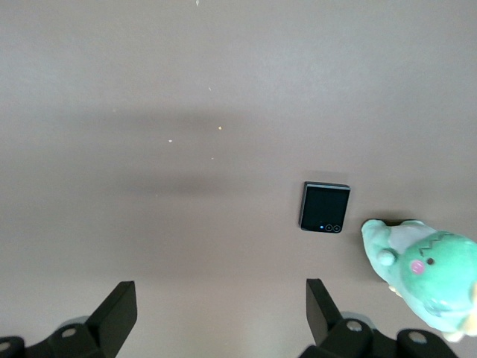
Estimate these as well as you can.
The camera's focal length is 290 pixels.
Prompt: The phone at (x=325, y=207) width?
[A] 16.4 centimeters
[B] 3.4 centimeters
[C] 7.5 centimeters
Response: [C] 7.5 centimeters

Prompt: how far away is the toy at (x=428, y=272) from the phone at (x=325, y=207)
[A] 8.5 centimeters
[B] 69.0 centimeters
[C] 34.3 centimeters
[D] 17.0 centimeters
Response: [D] 17.0 centimeters

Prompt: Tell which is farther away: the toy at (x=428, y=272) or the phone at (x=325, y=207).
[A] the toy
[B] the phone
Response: [B] the phone

